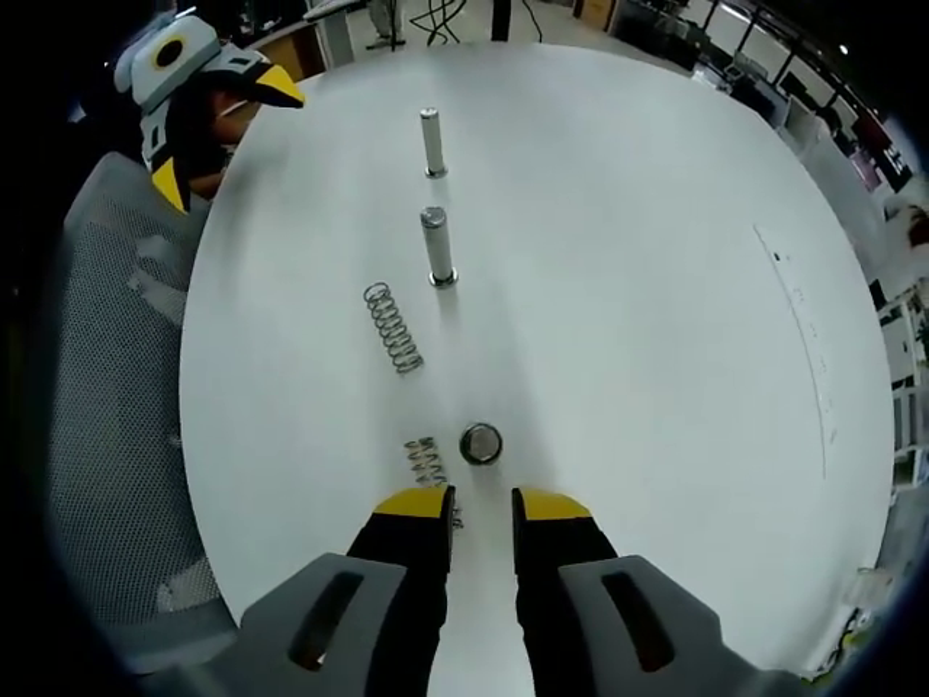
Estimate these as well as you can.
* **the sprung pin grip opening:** 2 cm
